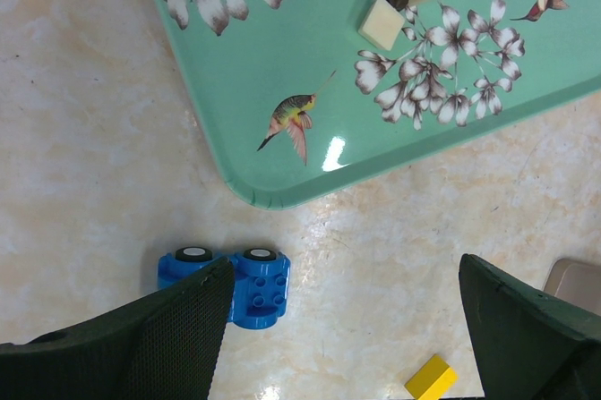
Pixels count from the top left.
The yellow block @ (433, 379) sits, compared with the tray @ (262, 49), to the right in the photo.
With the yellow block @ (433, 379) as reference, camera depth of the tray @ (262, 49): closer.
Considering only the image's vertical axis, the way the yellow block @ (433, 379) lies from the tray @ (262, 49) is down.
